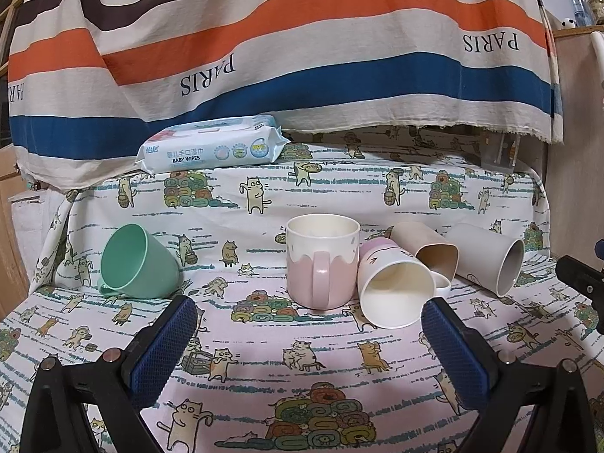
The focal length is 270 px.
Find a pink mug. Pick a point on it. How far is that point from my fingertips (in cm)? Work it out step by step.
Where the fingertips would meet: pixel (306, 290), depth ≈ 13.1 cm
Pink mug: pixel (322, 242), depth ≈ 26.1 cm
Ahead = object depth − fingertip depth = 26.1 − 13.1 = 13.0 cm
Right of the fingertips ≈ 1.4 cm
Down from the fingertips ≈ -1.3 cm
Straight-line distance = √(ahead² + right² + down²) = √(13.0² + 1.4² + (-1.3)²) = 13.1 cm
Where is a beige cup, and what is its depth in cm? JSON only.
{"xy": [418, 238], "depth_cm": 32.7}
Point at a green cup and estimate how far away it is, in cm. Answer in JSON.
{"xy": [150, 264], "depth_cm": 27.7}
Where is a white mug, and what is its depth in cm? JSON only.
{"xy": [491, 258], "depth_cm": 27.2}
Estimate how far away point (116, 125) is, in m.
0.318
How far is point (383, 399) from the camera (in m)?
0.169
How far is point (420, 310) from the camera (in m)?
0.256
